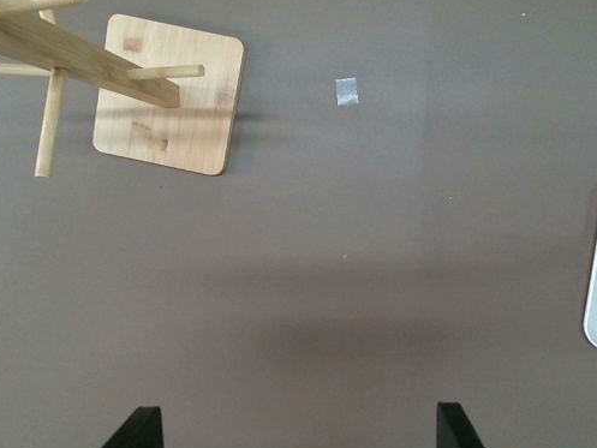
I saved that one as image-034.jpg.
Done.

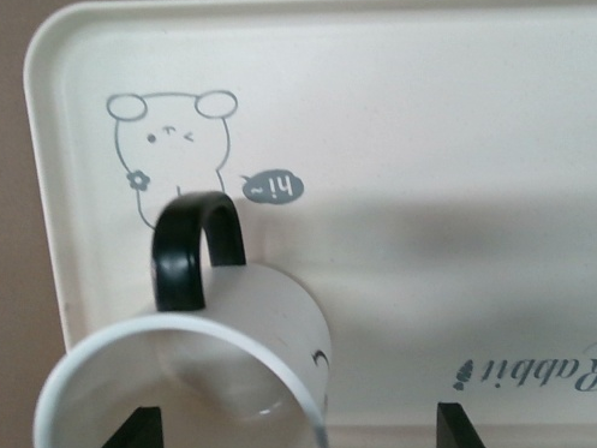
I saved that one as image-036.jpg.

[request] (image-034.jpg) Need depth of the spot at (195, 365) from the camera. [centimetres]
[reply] 60.5cm.
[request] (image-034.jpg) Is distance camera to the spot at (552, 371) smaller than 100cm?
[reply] Yep.
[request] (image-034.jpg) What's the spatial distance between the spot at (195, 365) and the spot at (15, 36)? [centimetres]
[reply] 43.0cm.
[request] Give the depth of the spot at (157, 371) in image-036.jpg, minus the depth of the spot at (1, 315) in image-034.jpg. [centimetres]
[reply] -40.4cm.
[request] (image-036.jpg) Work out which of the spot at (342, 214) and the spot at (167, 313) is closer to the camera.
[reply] The spot at (167, 313).
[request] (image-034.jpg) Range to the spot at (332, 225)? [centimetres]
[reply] 56.4cm.
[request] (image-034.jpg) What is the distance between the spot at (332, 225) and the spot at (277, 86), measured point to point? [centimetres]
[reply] 17.8cm.
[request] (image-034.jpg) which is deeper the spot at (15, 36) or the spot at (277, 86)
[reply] The spot at (277, 86).
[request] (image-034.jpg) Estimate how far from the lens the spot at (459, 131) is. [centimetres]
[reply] 53.5cm.
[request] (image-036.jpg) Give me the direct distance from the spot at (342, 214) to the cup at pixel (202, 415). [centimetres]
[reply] 12.0cm.
